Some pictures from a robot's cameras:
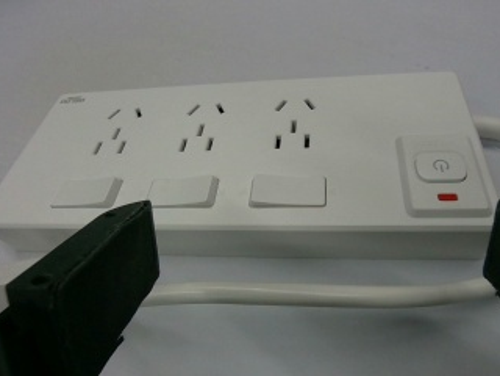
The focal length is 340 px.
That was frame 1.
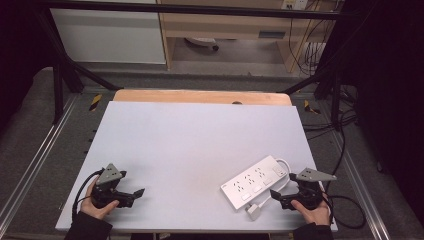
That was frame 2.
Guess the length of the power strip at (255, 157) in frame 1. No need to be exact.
~0.21 m
